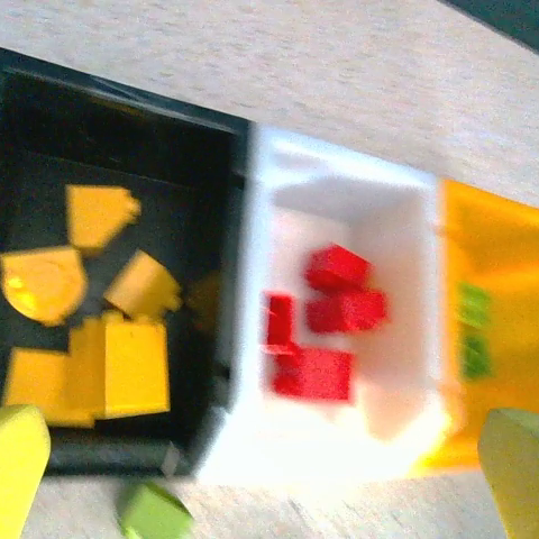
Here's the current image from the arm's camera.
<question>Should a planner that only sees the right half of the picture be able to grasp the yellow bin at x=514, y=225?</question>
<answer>yes</answer>
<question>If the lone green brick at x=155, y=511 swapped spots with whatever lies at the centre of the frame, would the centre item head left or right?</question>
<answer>left</answer>
